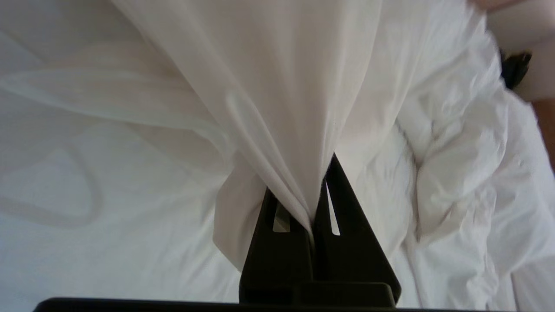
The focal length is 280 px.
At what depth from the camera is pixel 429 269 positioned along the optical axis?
0.639 metres

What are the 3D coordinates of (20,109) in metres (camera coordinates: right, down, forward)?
(-0.186, -0.037, 0.204)

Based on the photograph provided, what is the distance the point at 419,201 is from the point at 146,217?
2.279ft

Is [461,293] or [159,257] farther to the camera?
[461,293]

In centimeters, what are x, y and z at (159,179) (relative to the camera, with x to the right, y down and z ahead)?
(-10.9, 1.7, 26.4)

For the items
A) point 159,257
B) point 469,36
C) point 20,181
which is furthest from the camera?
point 469,36

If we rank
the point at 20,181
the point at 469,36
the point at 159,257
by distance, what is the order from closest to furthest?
the point at 20,181
the point at 159,257
the point at 469,36

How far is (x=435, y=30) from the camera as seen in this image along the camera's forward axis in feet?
1.778

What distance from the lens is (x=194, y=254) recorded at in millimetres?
281

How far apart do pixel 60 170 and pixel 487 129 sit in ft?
2.907

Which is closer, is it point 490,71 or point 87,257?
point 87,257

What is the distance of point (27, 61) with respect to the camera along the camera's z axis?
210 millimetres

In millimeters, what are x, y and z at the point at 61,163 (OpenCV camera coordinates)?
(-166, 2, 216)

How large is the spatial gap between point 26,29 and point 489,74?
0.910 m

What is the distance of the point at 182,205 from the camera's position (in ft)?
0.905

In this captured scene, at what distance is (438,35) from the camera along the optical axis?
555mm

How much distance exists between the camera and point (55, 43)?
0.222 metres

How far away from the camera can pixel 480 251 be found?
673mm

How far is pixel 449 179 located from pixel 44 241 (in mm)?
812

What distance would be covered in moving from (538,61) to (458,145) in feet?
5.671

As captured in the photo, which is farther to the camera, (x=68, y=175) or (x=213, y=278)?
(x=213, y=278)

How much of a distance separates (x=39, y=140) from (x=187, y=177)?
11.9 cm

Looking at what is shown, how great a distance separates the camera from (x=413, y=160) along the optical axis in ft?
2.627
